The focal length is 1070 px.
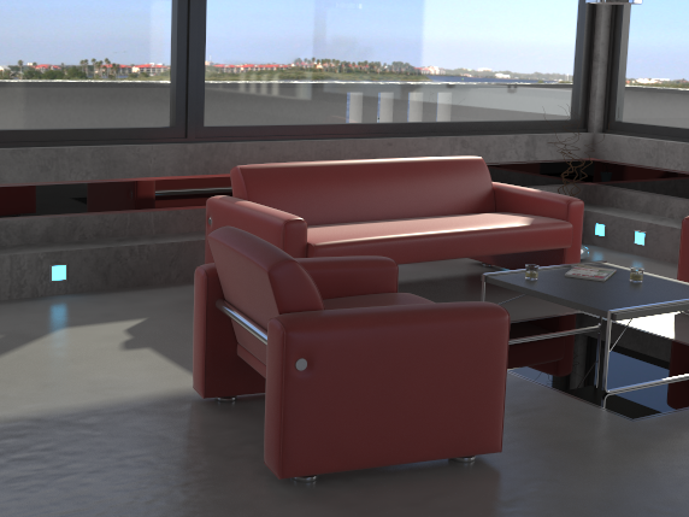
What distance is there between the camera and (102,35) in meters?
7.43

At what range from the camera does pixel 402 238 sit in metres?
6.98

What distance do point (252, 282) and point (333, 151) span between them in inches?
165

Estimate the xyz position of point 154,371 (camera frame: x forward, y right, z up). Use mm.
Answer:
(5608, -999, -596)

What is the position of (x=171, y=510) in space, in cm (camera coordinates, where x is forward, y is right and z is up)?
(401, -65, -94)

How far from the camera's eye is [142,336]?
20.4 feet

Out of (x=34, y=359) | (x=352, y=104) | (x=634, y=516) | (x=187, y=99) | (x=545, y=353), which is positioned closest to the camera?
(x=634, y=516)

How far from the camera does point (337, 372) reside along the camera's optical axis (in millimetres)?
4246

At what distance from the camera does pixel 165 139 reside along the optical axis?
306 inches

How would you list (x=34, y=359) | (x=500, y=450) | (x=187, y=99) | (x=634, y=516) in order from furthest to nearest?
1. (x=187, y=99)
2. (x=34, y=359)
3. (x=500, y=450)
4. (x=634, y=516)

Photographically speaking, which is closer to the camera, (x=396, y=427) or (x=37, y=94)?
(x=396, y=427)

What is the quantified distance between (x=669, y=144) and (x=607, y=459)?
214 inches

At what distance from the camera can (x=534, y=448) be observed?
15.9 feet

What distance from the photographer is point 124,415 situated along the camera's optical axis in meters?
4.95

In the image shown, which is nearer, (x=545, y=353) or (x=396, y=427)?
(x=396, y=427)

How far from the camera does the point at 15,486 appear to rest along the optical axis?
4.12m

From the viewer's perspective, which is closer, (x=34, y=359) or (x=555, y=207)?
(x=34, y=359)

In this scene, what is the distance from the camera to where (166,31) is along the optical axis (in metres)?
7.70

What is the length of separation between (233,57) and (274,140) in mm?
732

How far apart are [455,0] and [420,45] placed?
0.53m

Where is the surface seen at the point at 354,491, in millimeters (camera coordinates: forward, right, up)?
(4291, 35, -910)

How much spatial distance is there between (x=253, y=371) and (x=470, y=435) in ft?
3.81

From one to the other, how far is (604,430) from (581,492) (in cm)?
77
